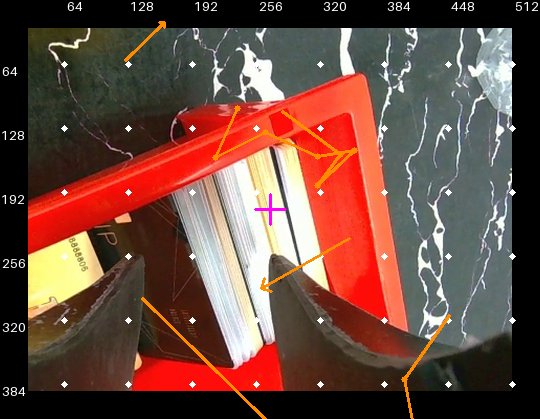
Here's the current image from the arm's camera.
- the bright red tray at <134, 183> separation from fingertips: 0.054 m
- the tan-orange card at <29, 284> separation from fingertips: 0.068 m
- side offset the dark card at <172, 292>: 0.014 m left
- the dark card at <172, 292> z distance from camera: 0.161 m
